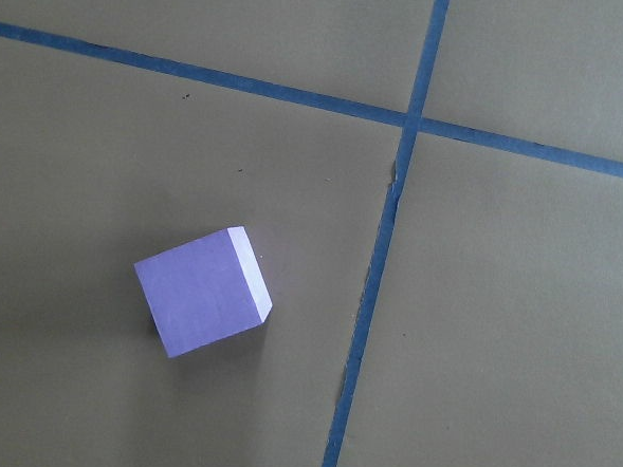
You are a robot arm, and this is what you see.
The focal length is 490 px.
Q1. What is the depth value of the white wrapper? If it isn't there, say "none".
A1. none

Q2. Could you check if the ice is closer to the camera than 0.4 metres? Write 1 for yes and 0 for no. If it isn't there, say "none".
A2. none

Q3. How far does the camera sit from the spot at 575,370?
A3. I'd say 0.343 metres.

Q4. Where in the image can you see a purple block? If it isn't there, say "none".
A4. 202,304

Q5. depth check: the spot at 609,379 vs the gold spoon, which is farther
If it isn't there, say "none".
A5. none

